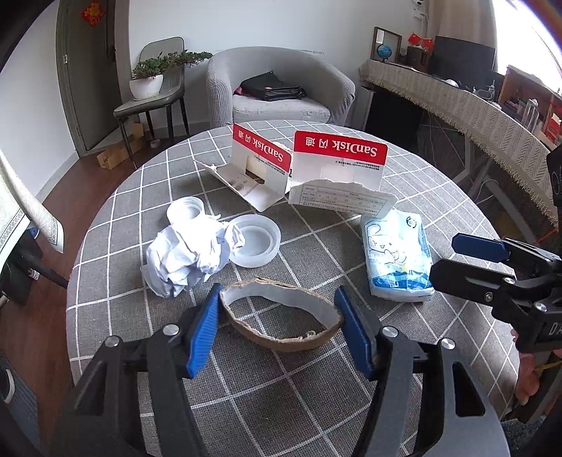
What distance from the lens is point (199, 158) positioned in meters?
0.232

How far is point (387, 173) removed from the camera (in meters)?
0.239

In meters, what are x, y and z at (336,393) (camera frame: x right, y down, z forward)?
(0.030, 0.086, 0.089)

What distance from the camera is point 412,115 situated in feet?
3.845

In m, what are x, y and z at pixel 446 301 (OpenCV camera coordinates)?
(0.132, 0.054, 0.126)

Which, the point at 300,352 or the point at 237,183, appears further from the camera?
the point at 237,183

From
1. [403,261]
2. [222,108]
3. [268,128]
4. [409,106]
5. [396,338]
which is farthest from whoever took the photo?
[409,106]

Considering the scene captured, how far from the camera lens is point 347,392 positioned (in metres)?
0.089

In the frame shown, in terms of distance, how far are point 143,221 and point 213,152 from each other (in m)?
0.127

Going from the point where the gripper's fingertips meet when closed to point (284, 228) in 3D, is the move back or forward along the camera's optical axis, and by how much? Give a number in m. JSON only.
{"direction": "forward", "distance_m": 0.036}

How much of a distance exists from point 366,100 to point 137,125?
5.531 feet

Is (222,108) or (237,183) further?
(222,108)

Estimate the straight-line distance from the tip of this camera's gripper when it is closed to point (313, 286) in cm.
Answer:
2.2

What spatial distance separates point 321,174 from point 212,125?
903 millimetres

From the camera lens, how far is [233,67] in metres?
0.982

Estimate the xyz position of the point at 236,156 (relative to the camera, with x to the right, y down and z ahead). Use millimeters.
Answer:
(-43, -77, 204)

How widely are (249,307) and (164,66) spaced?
1378 mm

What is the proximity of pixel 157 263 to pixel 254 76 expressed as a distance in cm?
141.8

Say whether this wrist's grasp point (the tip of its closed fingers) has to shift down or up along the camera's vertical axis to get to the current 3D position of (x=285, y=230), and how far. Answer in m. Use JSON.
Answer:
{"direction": "up", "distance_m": 0.037}

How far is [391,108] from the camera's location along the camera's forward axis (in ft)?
3.798

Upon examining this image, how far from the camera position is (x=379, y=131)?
1.295m

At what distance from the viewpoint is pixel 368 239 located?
143 mm

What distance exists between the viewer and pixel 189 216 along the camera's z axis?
0.164 metres

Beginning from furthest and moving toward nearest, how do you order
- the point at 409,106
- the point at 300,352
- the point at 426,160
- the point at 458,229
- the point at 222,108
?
the point at 426,160 > the point at 409,106 > the point at 222,108 > the point at 458,229 > the point at 300,352

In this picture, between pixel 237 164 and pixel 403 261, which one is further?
pixel 237 164

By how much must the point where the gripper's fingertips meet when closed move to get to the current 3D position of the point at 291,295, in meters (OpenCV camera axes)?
(0.007, 0.001, -0.009)
